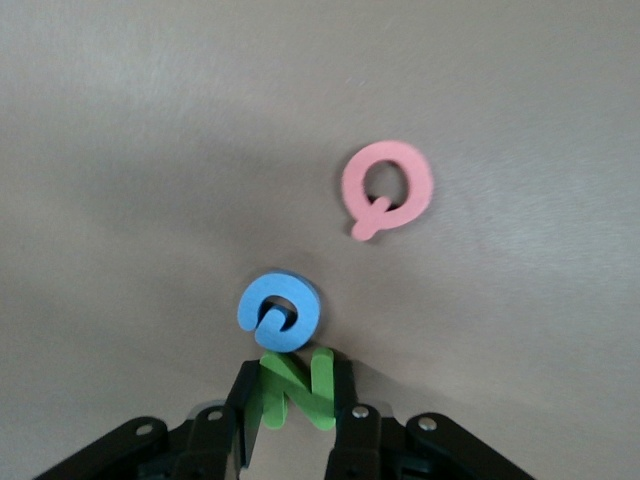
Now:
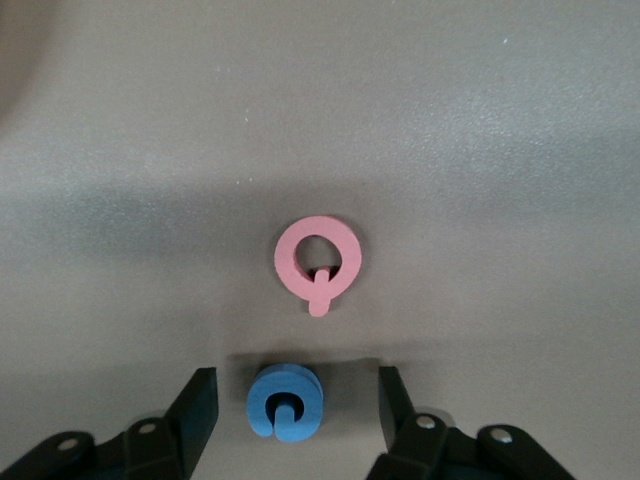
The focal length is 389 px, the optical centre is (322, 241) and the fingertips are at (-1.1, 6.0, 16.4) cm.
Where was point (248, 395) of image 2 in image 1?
[250, 284]
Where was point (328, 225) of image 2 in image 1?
[413, 158]
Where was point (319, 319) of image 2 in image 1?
[357, 243]
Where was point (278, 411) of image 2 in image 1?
[269, 313]
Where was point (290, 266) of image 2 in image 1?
[357, 179]
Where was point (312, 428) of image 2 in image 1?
[297, 343]
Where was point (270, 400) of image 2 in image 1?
[268, 299]
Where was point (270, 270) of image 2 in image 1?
[336, 176]
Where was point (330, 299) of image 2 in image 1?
[378, 229]
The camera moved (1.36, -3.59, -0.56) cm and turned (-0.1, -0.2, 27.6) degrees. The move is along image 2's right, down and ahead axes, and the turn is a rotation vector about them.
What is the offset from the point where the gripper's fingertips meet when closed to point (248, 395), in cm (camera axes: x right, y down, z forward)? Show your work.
In image 1: (250, 284)
Lens distortion: small
With the camera's turn undone = (250, 284) rotated by (0.1, 0.2, -27.6) degrees = (279, 311)
Shift in y = 311 - 395 = -84 px
Pixels from centre = 311 - 241 = 70 px
Depth = (focal length × move down - pixels from centre × move ahead) / shift = (389 × (-3.59) - 70 × (-0.56)) / (-84) = (-1396.51 - (-39.2)) / (-84) = -1357.31 / (-84) = 16.2 cm
Right of the camera = (x - centre x) × depth / focal length = (248 - 322) × 16.2 / 389 = -3.1 cm
Down from the camera = (y - centre y) × depth / focal length = (395 - 241) × 16.2 / 389 = 6.4 cm
Offset = (right, down, depth) - fingertips = (-3.1, 6.4, 16.2) - (-1.1, 6.0, 16.4) = (-2.0, 0.4, -0.2) cm
Between the fingers? maybe
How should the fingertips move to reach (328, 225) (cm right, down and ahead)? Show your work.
In image 1: (413, 158)
Lens distortion: small
With the camera's turn undone = (413, 158) rotated by (0.1, 0.2, -27.6) degrees = (365, 124)
Shift in y = 124 - 225 = -101 px
Pixels from centre = 124 - 241 = -117 px
Depth = (focal length × move down - pixels from centre × move ahead) / shift = (389 × (-3.59) - (-117) × (-0.56)) / (-101) = (-1396.51 - 65.52) / (-101) = -1462.03 / (-101) = 14.5 cm
Right of the camera = (x - centre x) × depth / focal length = (328 - 322) × 14.5 / 389 = 0.2 cm
Down from the camera = (y - centre y) × depth / focal length = (225 - 241) × 14.5 / 389 = -0.6 cm
Offset = (right, down, depth) - fingertips = (0.2, -0.6, 14.5) - (-1.1, 6.0, 16.4) = (1.3, -6.6, -1.9) cm
Between the fingers? no
